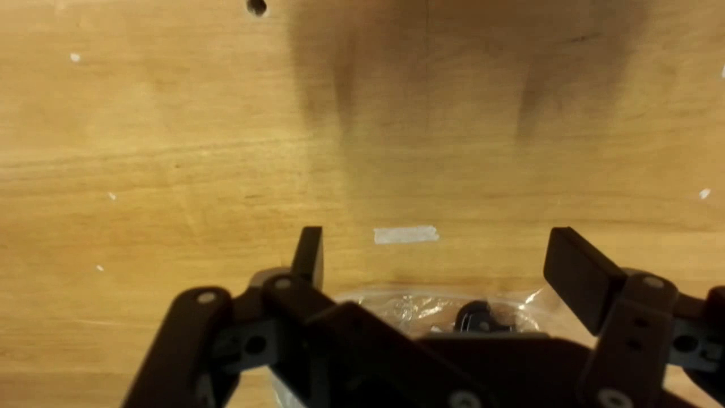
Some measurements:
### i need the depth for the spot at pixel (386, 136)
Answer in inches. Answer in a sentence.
The spot at pixel (386, 136) lies at roughly 9.3 in from the camera.

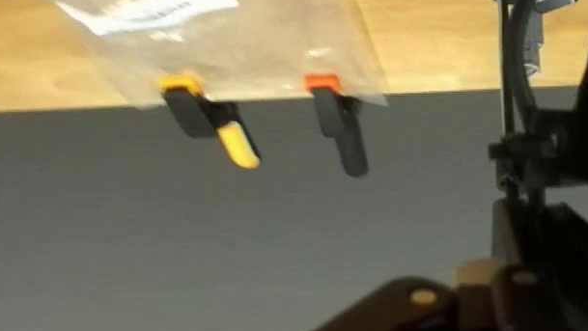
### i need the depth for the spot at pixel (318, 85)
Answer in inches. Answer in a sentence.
The spot at pixel (318, 85) lies at roughly 24.2 in from the camera.

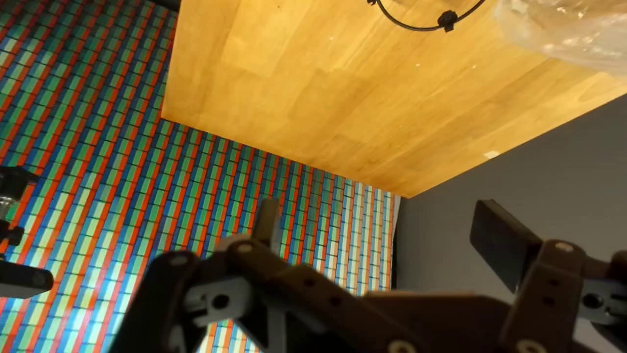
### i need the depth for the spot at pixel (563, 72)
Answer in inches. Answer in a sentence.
The spot at pixel (563, 72) lies at roughly 19.9 in from the camera.

